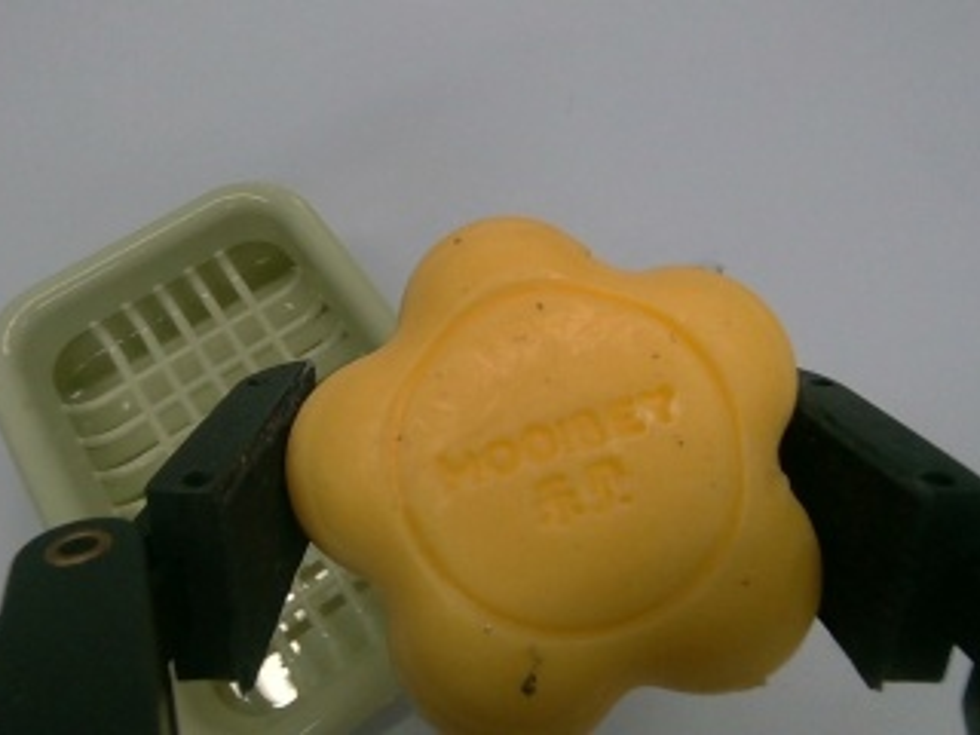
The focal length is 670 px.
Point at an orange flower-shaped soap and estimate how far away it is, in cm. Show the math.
Pixel: (537, 482)
Opposite edges: (295, 505), (775, 445)
Span in pixels = √((775 − 295)² + (505 − 445)²) = 484 px
Physical span ≈ 5.3 cm
Distance = focal length × physical span / span in pixels = 670 × 5.3 / 484 = 7.3 cm
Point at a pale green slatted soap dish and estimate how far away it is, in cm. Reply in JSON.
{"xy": [231, 292], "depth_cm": 17.3}
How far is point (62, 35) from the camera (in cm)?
22.8
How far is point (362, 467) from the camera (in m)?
0.069
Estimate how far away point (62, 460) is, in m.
0.143
